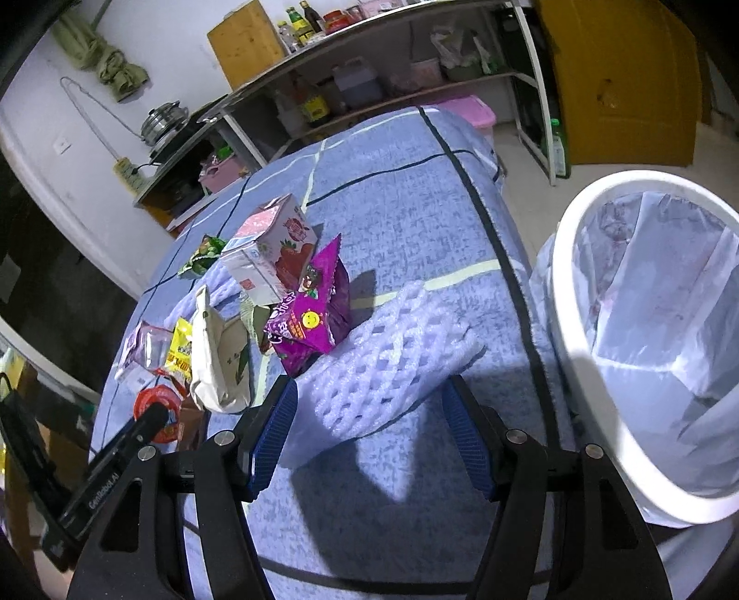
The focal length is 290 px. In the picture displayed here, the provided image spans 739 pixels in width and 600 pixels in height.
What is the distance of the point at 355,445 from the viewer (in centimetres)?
12.3

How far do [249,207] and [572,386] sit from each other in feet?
1.39

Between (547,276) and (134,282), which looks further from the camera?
(134,282)

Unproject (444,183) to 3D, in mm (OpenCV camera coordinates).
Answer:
(61, -101, 204)

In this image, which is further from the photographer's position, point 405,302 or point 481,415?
point 405,302

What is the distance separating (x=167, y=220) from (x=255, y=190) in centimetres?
116.7

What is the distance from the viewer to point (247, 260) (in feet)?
0.55

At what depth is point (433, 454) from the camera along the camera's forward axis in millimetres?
106

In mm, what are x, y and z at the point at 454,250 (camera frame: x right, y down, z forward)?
(52, -36, 162)

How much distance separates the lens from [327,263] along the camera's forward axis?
0.460ft

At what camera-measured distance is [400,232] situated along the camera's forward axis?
19.0 cm

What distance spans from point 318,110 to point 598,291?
118.1 cm

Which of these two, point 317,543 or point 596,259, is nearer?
point 317,543

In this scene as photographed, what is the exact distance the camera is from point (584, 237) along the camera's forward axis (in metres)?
0.14

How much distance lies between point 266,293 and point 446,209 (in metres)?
0.14

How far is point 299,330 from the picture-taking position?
0.13 m

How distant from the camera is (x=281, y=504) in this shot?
0.387 ft
